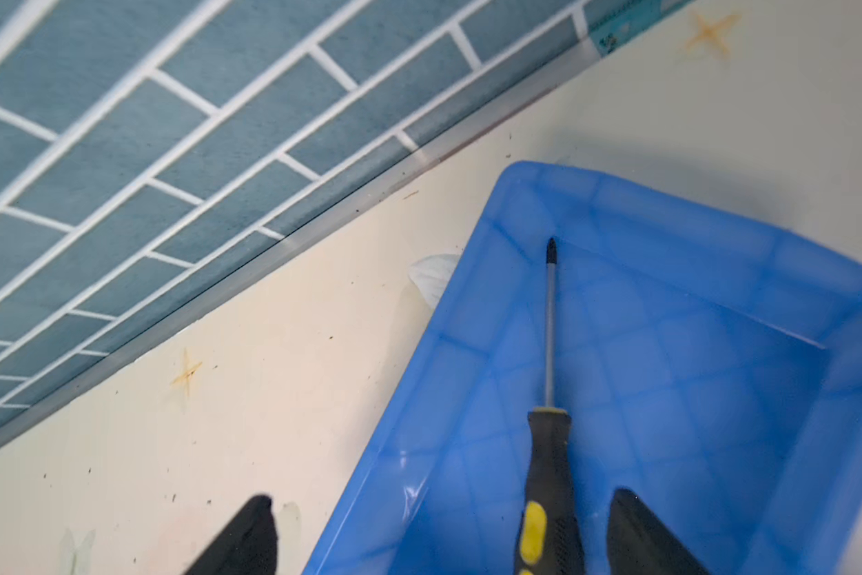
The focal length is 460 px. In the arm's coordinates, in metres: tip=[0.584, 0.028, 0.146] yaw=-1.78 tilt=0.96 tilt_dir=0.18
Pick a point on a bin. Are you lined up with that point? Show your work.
Bin: pixel (727, 374)
Going straight down, the gripper lands at: (559, 479)
Offset right in the picture: about 0.066 m
Offset up in the picture: about 0.036 m
Picture right, in the arm's axes = (cos(yaw), sin(yaw)) = (cos(-1.78), sin(-1.78)) = (-0.208, -0.978)
Picture up, in the arm's axes = (-sin(yaw), cos(yaw)) = (0.978, -0.208)
Move = offset right * picture right + offset up * picture up = 0.066 * (-0.208, -0.978) + 0.036 * (0.978, -0.208) = (0.021, -0.072) m
Goal = tip + move = (0.584, 0.028) + (0.021, -0.072) = (0.605, -0.044) m
Length of the move = sqrt(0.021^2 + (-0.072)^2) = 0.075 m
Lined up (within 0.02 m)? 0.075 >= 0.02, so no
